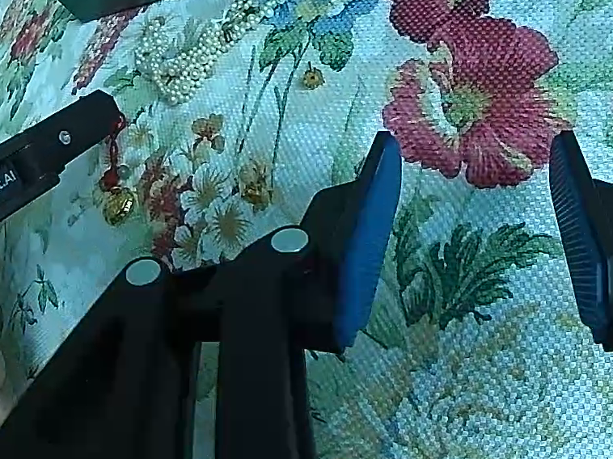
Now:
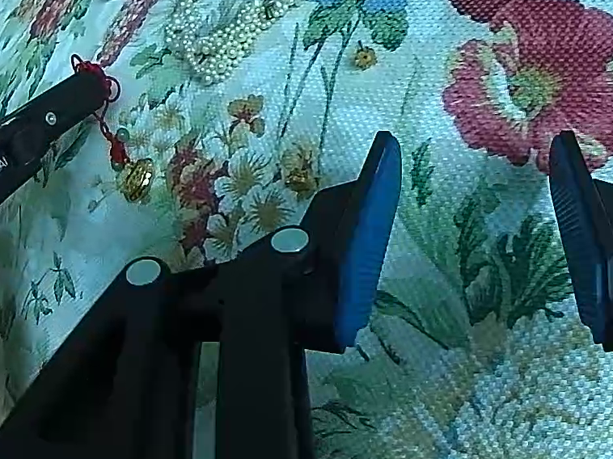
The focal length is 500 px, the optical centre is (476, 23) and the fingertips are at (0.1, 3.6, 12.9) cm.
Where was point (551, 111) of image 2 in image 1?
[481, 127]
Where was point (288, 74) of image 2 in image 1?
[245, 94]
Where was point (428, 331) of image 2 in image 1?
[370, 332]
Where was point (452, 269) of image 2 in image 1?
[390, 274]
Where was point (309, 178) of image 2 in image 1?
[263, 191]
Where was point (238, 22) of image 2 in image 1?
[200, 45]
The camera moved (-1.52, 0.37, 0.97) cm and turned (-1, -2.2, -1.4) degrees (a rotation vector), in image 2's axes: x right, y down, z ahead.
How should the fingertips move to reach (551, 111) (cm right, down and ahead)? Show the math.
In image 1: (481, 127)
Lens distortion: small
With the camera's turn undone = (481, 127) rotated by (1, 2.2, 1.4) degrees = (498, 118)
Parallax in x = 498 - 551 = -53 px
Pixels from centre = 498 - 476 = 22 px
Depth = (focal length · move right - pixels from centre · move ahead) / parallax = (500 · (-1.52) - 22 · 0.97) / (-53) = (-760 - 21.34) / (-53) = -781.34 / (-53) = 14.7 cm
Right of the camera = (x - centre x) · depth / focal length = (551 - 476) · 14.7 / 500 = 2.2 cm
Down from the camera = (y - centre y) · depth / focal length = (111 - 23) · 14.7 / 500 = 2.6 cm
Offset = (right, down, depth) - fingertips = (2.2, 2.6, 14.7) - (0.1, 3.6, 12.9) = (2.1, -1.0, 1.8) cm
Between the fingers? no
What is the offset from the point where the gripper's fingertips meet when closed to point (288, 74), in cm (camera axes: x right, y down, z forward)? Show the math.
In image 1: (245, 94)
Lens distortion: too large to triangulate
Depth ≈ 17.8 cm
Right of the camera ≈ -7.1 cm
Down from the camera ≈ 1.9 cm
Offset = (right, down, depth) - fingertips = (-7.1, 1.9, 17.8) - (0.1, 3.6, 12.9) = (-7.2, -1.7, 4.9) cm
Between the fingers? no
